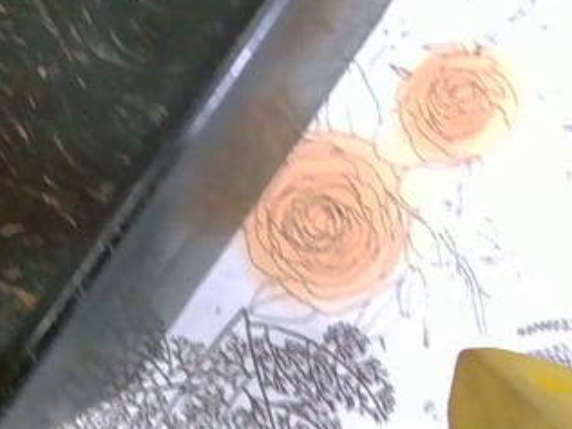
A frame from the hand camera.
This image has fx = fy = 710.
Pick the farther one: the surface at column 196, row 404 or the surface at column 49, row 107. Answer in JSON. -> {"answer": "surface at column 196, row 404"}
Which has the larger depth value, the surface at column 565, row 228 or the surface at column 466, row 359? Answer in JSON. -> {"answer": "surface at column 565, row 228"}
depth from camera for the surface at column 373, row 333
Give it in centimeters. Answer in JSON. -> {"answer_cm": 17.3}
Please report the distance between the lens and the surface at column 504, row 42. Give it in centimeters. Answer in JSON. -> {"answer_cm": 17.3}
What distance separates the surface at column 196, row 404 from the surface at column 373, row 333 (centimeters)? Answer in JSON. -> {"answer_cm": 4.6}
Tell me the distance from the camera to the surface at column 62, row 55. Give it in centimeters. Answer in JSON. -> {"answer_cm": 9.2}
